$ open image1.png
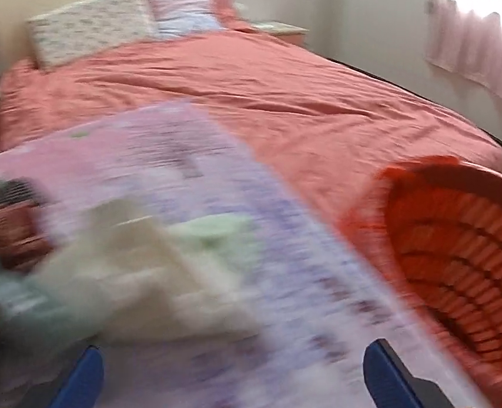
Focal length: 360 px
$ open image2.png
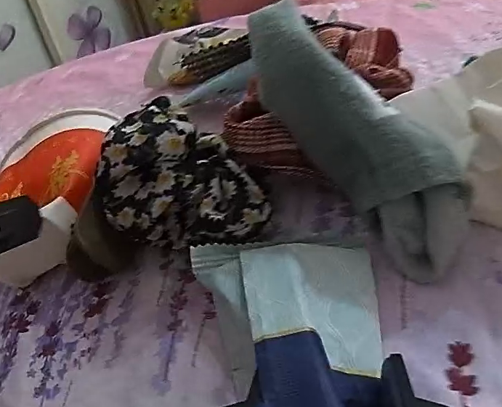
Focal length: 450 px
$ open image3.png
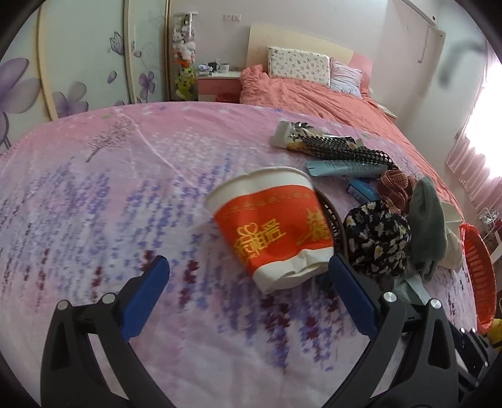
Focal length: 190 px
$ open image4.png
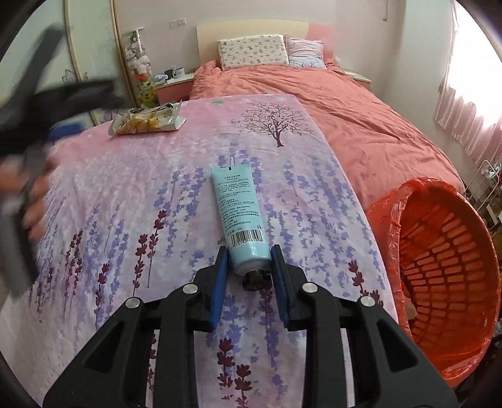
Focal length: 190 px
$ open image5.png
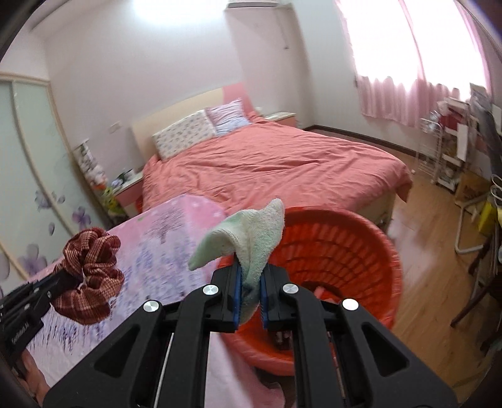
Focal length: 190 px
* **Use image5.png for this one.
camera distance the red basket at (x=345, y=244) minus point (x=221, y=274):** 24cm
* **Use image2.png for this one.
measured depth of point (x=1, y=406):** 15cm
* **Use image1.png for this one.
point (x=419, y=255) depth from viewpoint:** 41cm
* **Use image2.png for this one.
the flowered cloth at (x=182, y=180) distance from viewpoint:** 16cm
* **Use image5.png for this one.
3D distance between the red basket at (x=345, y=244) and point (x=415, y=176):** 171cm
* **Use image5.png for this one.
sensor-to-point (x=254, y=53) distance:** 201cm
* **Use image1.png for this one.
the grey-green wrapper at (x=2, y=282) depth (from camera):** 13cm
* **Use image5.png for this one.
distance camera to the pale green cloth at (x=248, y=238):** 9cm
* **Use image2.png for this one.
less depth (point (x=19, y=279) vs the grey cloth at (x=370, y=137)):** The grey cloth at (x=370, y=137)
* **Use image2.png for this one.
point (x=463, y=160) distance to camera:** 13cm
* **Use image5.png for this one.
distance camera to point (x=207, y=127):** 197cm
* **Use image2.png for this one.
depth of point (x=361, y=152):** 14cm
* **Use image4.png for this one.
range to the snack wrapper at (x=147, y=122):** 24cm
